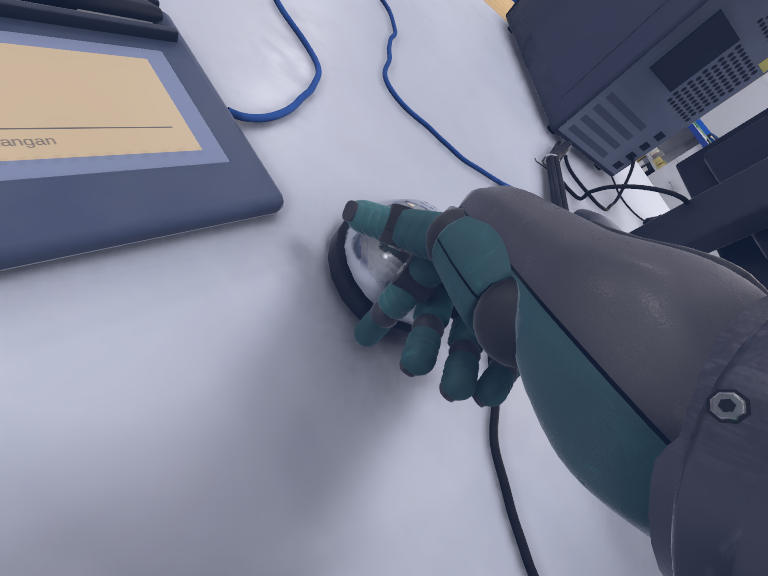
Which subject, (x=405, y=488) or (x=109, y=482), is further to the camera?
(x=405, y=488)

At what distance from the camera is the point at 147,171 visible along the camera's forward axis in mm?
154

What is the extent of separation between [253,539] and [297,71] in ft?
0.964

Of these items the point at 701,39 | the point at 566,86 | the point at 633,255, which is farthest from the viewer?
the point at 566,86

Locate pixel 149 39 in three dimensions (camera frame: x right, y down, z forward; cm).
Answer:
(-12.3, -13.0, 18.8)

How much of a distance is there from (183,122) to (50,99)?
0.048 meters

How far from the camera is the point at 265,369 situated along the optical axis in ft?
0.516

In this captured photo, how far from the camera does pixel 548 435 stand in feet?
0.225

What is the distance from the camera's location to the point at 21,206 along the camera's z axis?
0.402 feet

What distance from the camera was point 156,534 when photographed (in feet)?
0.375

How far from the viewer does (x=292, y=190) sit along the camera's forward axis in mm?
214

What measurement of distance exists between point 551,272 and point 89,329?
15.2 cm

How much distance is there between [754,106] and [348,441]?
4657mm

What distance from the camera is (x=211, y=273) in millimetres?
164

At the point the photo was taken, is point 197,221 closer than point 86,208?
No

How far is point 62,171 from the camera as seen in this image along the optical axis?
13.5cm

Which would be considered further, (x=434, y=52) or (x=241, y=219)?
(x=434, y=52)

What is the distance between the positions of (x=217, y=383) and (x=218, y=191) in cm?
8.8

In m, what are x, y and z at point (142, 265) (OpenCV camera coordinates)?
(-0.100, -0.009, 0.149)

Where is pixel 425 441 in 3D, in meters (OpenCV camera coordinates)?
(0.022, 0.080, 0.186)

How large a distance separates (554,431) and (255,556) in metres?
0.119

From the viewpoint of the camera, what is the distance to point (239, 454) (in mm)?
137

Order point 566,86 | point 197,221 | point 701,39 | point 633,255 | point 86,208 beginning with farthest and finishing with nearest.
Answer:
point 566,86, point 701,39, point 197,221, point 86,208, point 633,255
